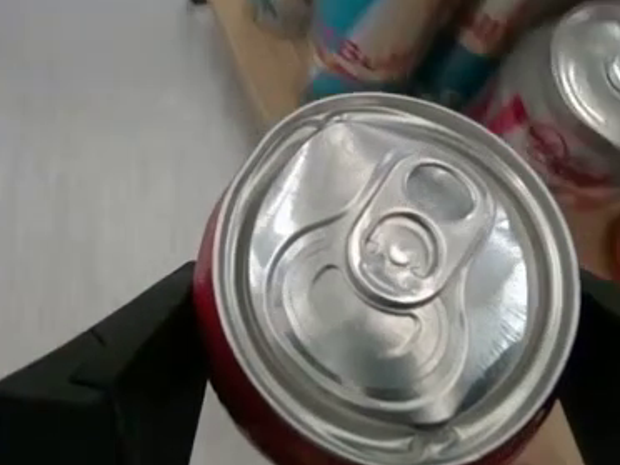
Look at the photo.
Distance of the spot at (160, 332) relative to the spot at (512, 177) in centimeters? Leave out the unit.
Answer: 5.8
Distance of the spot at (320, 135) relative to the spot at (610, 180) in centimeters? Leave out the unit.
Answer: 12.7
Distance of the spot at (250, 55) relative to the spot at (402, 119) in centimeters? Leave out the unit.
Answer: 21.9
